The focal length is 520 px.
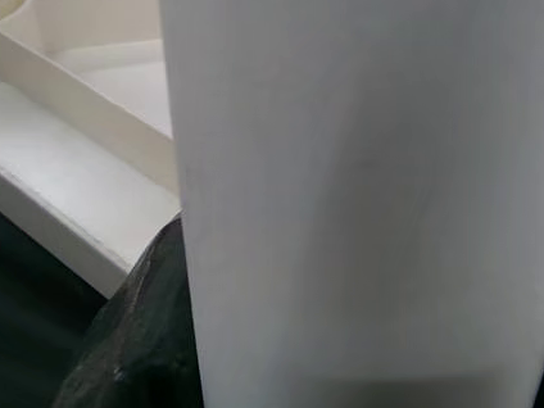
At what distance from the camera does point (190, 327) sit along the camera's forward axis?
6.2 centimetres

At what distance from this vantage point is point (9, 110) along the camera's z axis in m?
0.22

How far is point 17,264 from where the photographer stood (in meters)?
0.18

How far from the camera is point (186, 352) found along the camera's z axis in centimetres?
6.0

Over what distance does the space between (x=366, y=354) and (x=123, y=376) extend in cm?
2.6

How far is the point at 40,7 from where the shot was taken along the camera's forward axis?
24.7 centimetres

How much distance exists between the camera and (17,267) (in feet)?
0.59

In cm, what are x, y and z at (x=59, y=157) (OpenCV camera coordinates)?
(-8.3, -1.9, 20.6)

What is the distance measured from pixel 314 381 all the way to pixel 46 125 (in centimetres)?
19.5

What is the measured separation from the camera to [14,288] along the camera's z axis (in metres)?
0.18

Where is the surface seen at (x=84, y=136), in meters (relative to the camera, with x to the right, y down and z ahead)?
(-0.077, -0.028, 0.213)

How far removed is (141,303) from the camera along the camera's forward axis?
0.211 ft

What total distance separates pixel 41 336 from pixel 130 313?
119mm

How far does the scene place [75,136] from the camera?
213mm

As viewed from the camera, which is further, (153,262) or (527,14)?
(153,262)

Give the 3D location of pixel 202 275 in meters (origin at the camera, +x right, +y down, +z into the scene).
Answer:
(-0.008, 0.008, 0.059)

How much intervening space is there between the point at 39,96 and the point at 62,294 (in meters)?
0.10

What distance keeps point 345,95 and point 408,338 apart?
0.03m
